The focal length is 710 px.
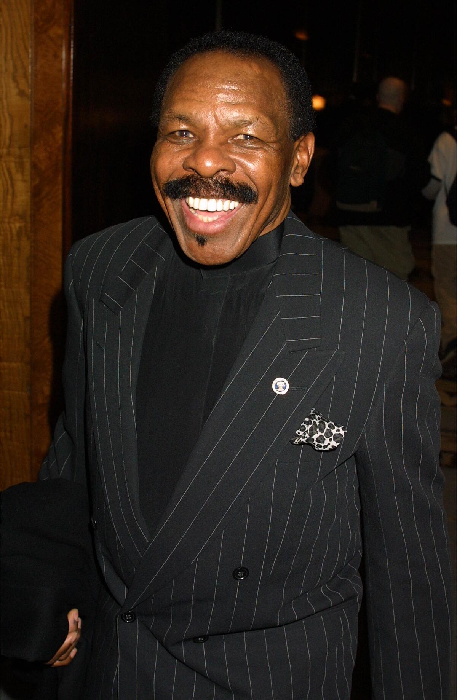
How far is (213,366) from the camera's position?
141cm

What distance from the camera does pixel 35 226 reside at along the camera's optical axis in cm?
264

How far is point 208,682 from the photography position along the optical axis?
52.7 inches

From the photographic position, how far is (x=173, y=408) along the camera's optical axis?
1405 mm

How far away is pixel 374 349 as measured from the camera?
129cm

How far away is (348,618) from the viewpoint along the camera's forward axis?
1.42 metres

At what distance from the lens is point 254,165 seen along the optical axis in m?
1.30

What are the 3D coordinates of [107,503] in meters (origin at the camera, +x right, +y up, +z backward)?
(-0.24, -0.30, -1.39)

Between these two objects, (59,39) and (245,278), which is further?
(59,39)

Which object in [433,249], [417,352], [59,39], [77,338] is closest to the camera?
[417,352]

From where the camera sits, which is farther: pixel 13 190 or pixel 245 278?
pixel 13 190

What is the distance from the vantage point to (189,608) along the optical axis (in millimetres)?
1331

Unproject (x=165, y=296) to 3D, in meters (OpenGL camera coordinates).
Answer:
(-0.14, 0.12, -1.54)

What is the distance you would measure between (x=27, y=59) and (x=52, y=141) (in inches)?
11.3

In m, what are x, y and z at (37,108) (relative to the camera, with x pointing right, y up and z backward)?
(-0.69, 0.87, -2.54)

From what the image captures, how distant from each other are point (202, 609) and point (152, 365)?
49 centimetres

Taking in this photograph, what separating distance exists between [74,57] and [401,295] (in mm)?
1724

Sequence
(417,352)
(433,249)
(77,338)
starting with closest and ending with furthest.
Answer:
(417,352) → (77,338) → (433,249)

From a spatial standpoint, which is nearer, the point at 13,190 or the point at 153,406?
the point at 153,406

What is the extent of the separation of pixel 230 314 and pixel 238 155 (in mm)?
325

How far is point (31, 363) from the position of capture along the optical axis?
2.75m

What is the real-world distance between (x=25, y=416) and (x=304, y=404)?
5.88 feet

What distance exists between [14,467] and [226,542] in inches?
70.1
